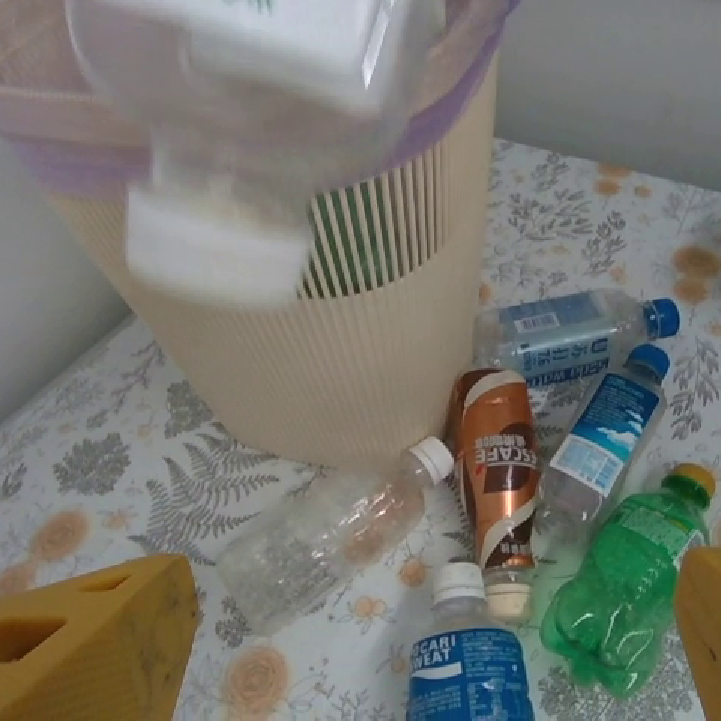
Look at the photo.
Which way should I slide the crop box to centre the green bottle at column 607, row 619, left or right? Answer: right
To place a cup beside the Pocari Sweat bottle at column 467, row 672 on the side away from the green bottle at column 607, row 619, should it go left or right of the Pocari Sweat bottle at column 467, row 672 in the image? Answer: left
